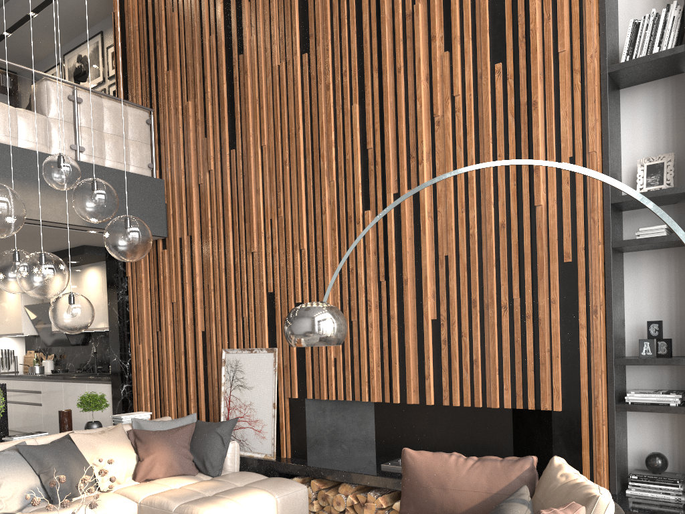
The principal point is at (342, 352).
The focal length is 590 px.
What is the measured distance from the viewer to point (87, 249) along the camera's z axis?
6508 mm

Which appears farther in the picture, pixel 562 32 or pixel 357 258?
pixel 357 258

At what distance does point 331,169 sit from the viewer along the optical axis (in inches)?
189

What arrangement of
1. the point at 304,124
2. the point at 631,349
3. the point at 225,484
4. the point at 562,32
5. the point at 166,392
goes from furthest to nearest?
the point at 166,392, the point at 304,124, the point at 225,484, the point at 631,349, the point at 562,32

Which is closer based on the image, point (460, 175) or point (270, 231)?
point (460, 175)

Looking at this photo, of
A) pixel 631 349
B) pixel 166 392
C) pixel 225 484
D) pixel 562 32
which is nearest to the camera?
pixel 562 32

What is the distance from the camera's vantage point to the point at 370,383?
15.3 feet

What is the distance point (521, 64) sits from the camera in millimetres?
3838

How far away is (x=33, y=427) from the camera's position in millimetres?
7975

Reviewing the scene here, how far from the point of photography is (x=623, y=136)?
3.95 meters

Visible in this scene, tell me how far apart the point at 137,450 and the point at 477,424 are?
287cm

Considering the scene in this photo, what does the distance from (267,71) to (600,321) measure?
3.58 meters

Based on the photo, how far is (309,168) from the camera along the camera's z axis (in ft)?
16.3

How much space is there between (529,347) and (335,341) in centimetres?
165

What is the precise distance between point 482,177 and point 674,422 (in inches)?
81.6

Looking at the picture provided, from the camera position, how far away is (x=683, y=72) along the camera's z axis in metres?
3.71

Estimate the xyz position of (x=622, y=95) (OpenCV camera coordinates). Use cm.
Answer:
(188, -173, 394)

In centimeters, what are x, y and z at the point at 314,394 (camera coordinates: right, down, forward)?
(-25, 36, 507)

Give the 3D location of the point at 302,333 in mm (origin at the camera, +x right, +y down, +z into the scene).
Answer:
(-190, -89, 2795)

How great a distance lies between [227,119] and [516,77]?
2.84 metres

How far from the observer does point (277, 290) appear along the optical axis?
5251mm

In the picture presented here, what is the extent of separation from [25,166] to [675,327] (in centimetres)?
525
